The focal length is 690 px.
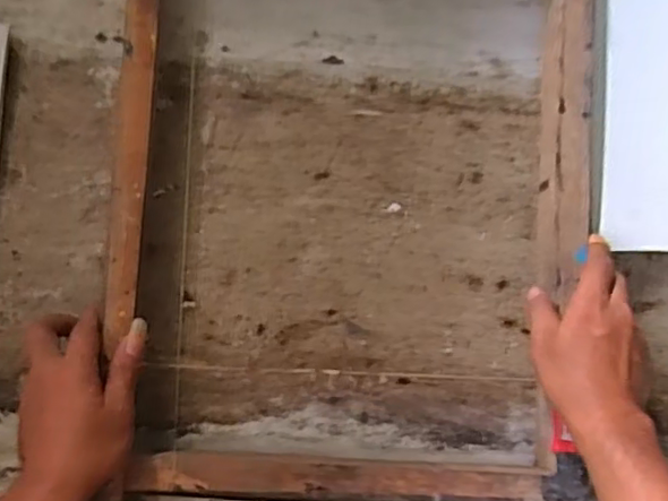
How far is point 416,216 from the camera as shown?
628 millimetres

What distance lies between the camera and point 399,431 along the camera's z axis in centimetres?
60.3

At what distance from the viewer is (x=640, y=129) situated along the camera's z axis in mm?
641

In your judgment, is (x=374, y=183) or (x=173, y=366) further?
(x=374, y=183)

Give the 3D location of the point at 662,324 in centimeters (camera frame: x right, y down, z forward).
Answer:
(28.9, 6.7, 63.3)

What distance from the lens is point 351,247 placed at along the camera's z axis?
2.030 ft

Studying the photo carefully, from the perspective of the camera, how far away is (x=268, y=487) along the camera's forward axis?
534mm

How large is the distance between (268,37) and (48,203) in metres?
0.24

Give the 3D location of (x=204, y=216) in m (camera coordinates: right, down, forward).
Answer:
(-0.115, -0.029, 0.601)

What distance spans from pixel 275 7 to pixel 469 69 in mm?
185

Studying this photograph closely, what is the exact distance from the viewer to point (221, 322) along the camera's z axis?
1.934ft

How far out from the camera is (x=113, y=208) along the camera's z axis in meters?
0.54

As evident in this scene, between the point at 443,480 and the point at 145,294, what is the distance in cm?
28.8

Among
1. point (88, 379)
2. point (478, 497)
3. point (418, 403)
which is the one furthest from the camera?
point (418, 403)

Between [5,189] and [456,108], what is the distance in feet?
1.32

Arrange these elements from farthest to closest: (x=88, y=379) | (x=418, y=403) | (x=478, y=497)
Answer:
(x=418, y=403)
(x=478, y=497)
(x=88, y=379)

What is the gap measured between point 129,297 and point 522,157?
369 mm

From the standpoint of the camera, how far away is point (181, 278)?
0.58 meters

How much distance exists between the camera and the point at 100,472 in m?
0.48

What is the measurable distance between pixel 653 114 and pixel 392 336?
1.005 ft

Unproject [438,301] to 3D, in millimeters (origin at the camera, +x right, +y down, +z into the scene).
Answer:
(91, 46, 620)

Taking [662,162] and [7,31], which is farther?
[662,162]
